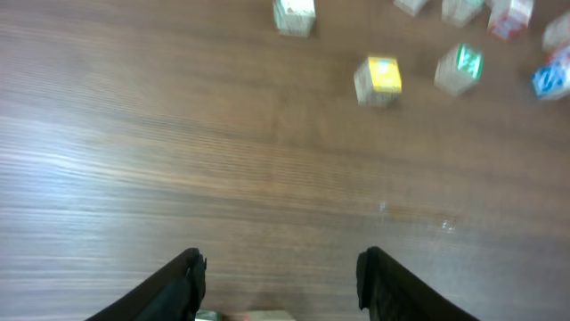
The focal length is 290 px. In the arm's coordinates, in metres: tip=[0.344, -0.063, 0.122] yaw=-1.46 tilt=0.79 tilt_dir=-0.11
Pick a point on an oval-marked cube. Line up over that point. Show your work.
Oval-marked cube: at (289, 22)
Where the gripper would land: (246, 258)
Error right in the picture: about 0.028 m
Error up in the picture: about 0.213 m
Picture right, in the arm's axes = (cos(yaw), sin(yaw)) = (cos(-1.46), sin(-1.46)) = (0.111, -0.994)
Picture up, in the arm's axes = (-sin(yaw), cos(yaw)) = (0.994, 0.111)
Move = error right * picture right + error up * picture up = 0.028 * (0.111, -0.994) + 0.213 * (0.994, 0.111) = (0.215, -0.004) m
New position = tip + move = (0.344, -0.063) + (0.215, -0.004) = (0.559, -0.067) m
Length of the move = sqrt(0.215^2 + (-0.004)^2) = 0.215 m
Lined up to begin with (within 0.02 m)? 0.215 >= 0.02, so no
